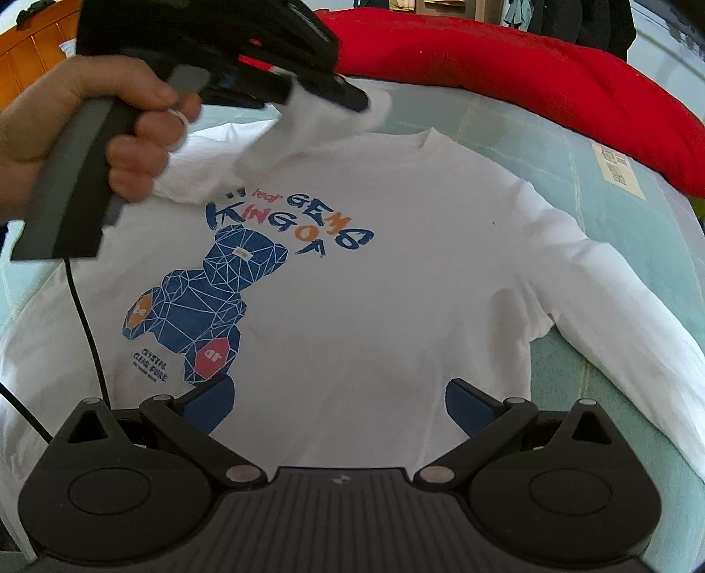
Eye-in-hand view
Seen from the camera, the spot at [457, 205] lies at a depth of 26.4 centimeters.
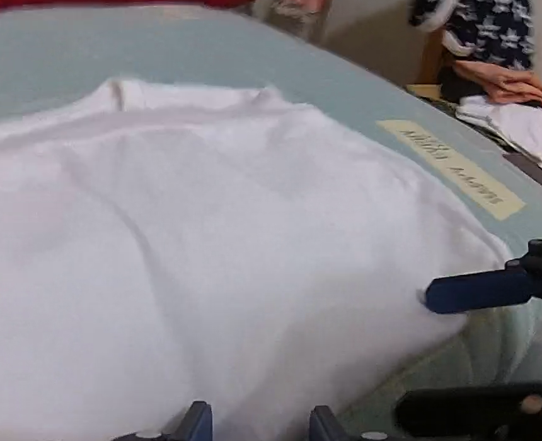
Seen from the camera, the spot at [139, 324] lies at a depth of 15.9 centimeters.
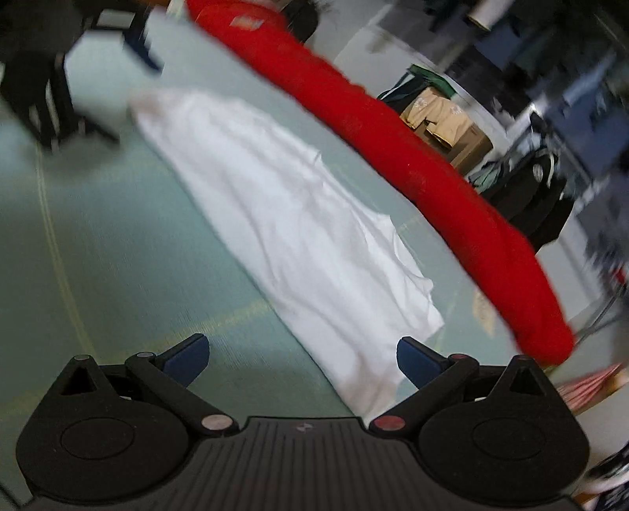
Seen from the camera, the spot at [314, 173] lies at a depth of 41.4 centimeters.
